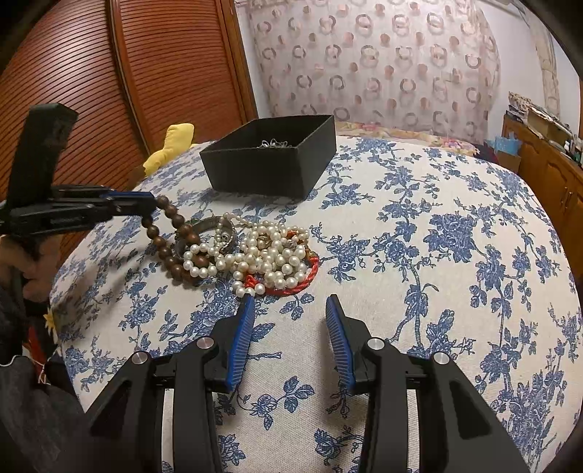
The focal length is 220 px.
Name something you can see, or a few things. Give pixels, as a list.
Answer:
- silver bangle (208, 225)
- red cord (301, 286)

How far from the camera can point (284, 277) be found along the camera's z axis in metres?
0.154

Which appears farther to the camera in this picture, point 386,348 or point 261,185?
point 261,185

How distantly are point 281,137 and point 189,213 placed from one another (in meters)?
0.173

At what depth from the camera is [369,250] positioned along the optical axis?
163 mm

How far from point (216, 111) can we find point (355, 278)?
1.289 meters

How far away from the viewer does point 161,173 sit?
39.2cm

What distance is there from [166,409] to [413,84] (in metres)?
2.226

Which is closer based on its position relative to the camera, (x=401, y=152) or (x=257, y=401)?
(x=257, y=401)

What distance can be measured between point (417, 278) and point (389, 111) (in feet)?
6.832

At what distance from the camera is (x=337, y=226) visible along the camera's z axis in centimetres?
18.7

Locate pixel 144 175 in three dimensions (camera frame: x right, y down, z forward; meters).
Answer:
(-0.461, -0.220, 0.578)

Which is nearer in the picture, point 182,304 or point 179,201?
point 182,304

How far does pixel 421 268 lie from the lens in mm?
141

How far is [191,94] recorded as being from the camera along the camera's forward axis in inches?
34.06

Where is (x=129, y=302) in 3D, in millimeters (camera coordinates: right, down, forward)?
(-149, 53, 164)

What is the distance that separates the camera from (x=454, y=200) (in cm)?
18.5

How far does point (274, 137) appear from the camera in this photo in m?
0.311
